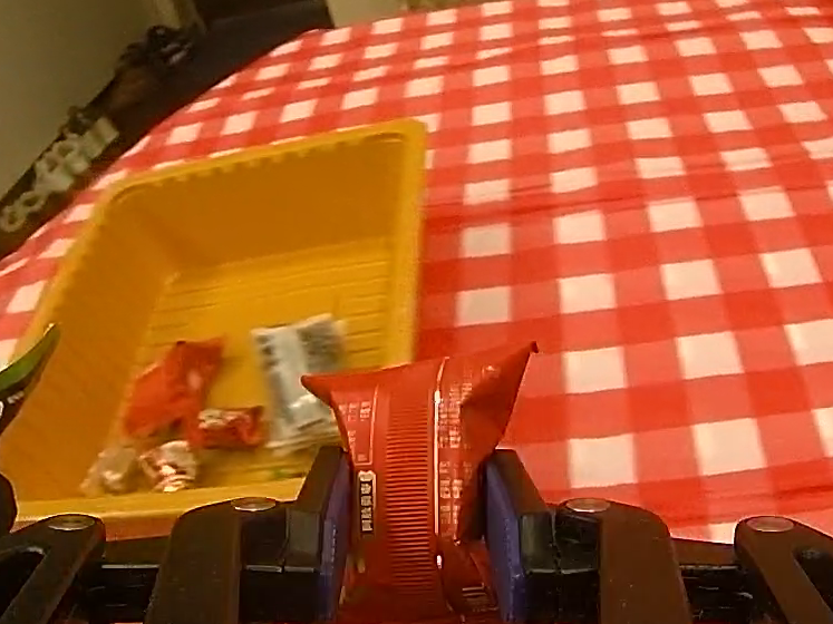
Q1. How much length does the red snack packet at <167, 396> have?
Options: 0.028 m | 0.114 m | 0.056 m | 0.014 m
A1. 0.056 m

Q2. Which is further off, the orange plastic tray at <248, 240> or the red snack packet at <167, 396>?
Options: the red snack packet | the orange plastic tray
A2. the orange plastic tray

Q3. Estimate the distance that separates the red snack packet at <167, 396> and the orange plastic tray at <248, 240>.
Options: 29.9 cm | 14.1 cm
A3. 14.1 cm

